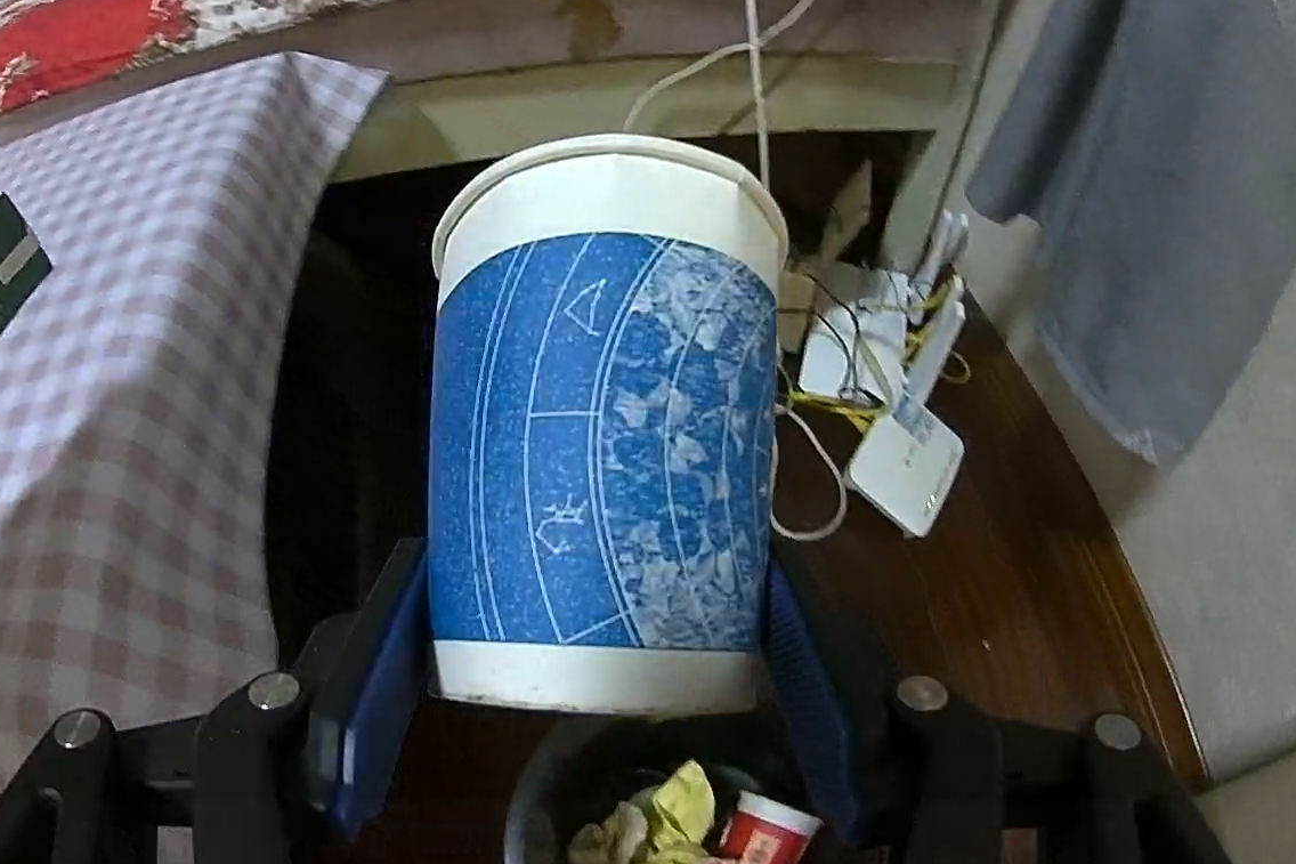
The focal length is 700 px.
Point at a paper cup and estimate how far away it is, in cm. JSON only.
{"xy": [607, 274], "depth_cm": 10.1}
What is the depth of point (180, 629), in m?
0.230
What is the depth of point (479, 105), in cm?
62.7
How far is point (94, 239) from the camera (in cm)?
34.1
